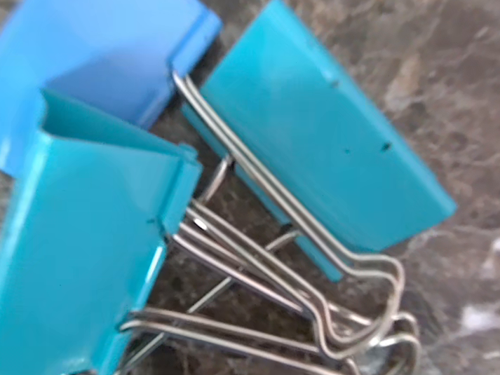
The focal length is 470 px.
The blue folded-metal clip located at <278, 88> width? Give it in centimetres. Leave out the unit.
2.4
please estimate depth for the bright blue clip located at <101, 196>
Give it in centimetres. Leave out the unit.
8.3
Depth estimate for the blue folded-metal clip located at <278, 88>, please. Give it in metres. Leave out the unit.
0.092
